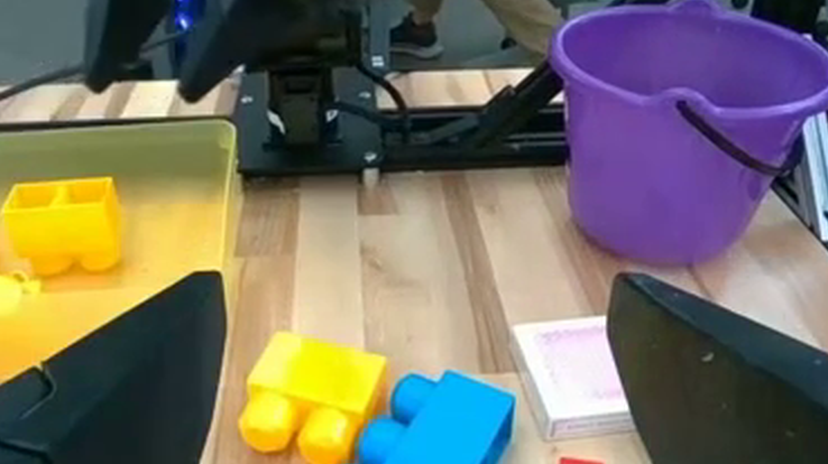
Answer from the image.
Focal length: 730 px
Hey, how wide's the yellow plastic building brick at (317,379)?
2.5 inches
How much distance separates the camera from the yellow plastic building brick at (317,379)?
14.5 inches
